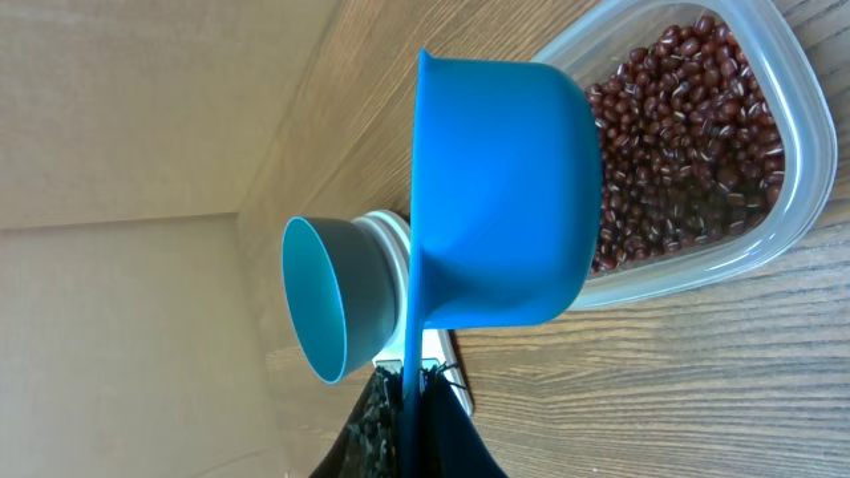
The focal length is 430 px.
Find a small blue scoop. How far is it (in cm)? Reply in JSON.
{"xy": [506, 198], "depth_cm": 9.1}
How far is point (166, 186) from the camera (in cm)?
81.1
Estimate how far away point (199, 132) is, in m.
0.683
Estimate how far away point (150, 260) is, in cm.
102.0
